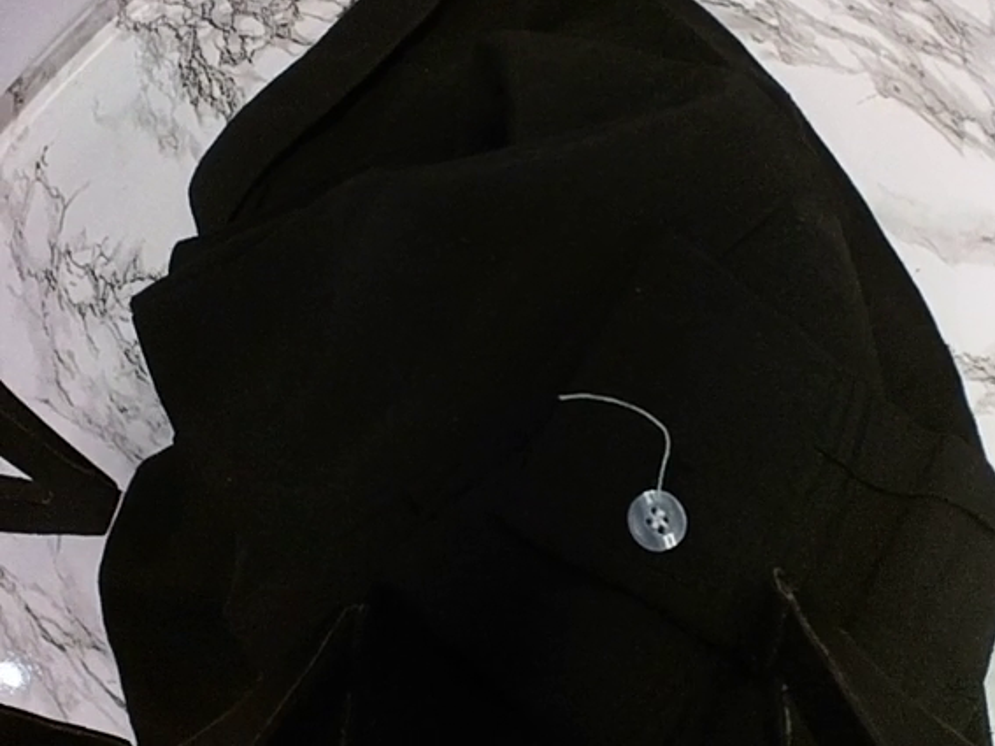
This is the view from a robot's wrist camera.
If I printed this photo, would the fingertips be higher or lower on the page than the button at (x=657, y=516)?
In the photo, the fingertips appear lower than the button at (x=657, y=516).
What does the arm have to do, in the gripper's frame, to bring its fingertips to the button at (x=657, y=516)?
Travel 19 mm right, 13 mm up and 17 mm forward.
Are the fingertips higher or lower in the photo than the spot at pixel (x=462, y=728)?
In the photo, the fingertips appear higher than the spot at pixel (x=462, y=728).
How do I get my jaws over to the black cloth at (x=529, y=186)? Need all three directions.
5 mm left, 60 mm up and 65 mm forward to get there.
